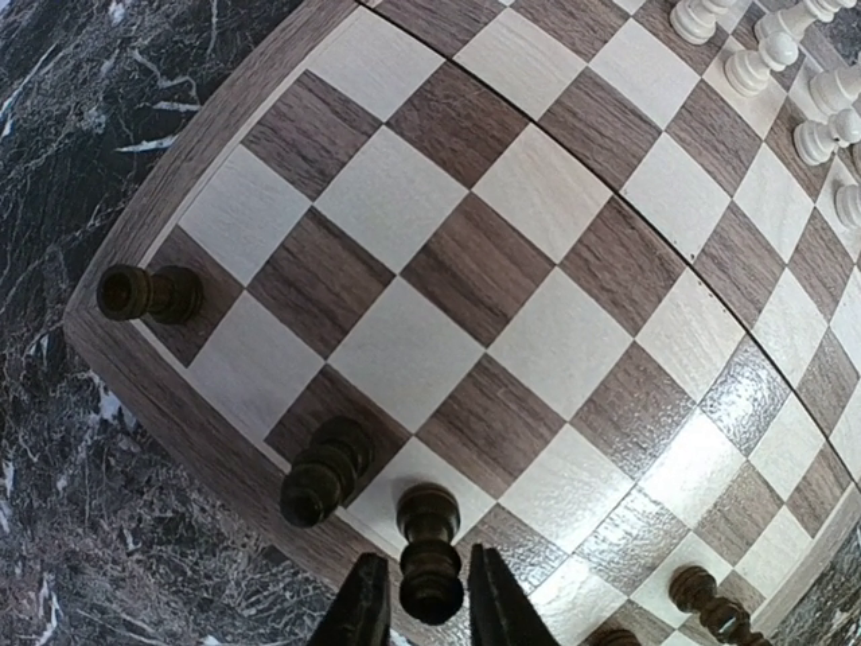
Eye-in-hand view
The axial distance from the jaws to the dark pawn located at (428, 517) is 0.8in.
